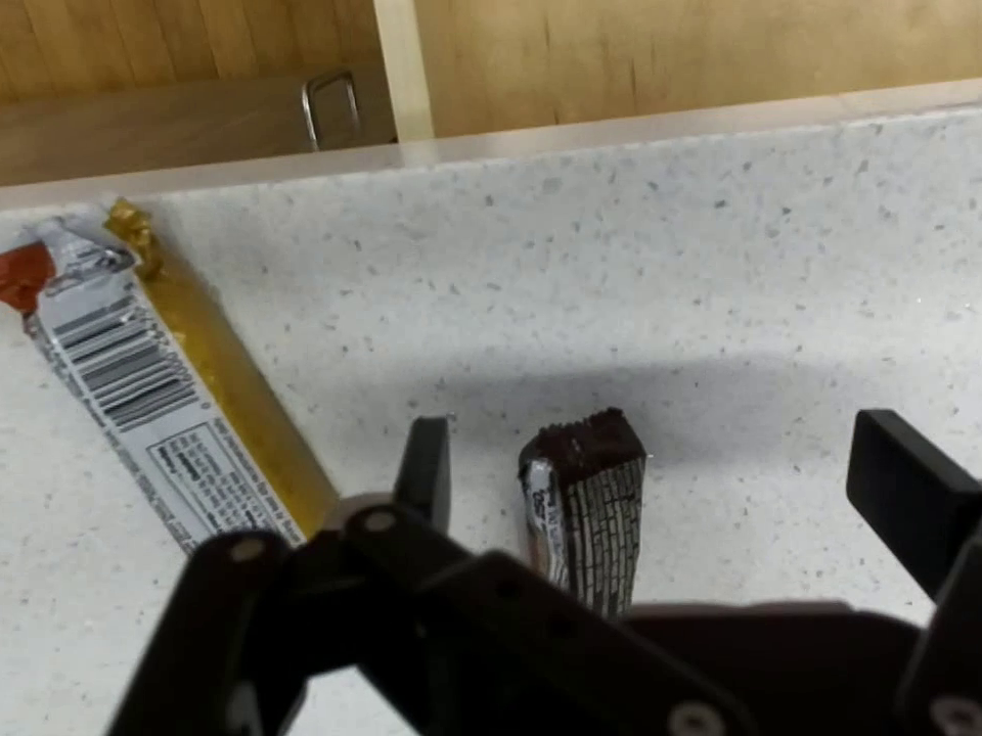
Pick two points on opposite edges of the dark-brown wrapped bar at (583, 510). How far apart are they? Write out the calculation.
True size ≈ 3.3 cm
Edges: (524, 506), (641, 515)
Size in pixels = sqrt((641 - 524)^2 + (515 - 506)^2) = 117 px
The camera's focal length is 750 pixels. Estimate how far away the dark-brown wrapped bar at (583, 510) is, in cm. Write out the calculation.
Distance from the camera = focal length * true size / size in pixels = 750 * 3.3 / 117 = 21.2 cm
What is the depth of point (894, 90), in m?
0.20
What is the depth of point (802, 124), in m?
0.18
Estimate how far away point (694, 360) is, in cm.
20.9
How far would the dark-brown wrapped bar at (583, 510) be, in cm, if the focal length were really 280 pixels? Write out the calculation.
Distance from the camera = focal length * true size / size in pixels = 280 * 3.3 / 117 = 7.9 cm
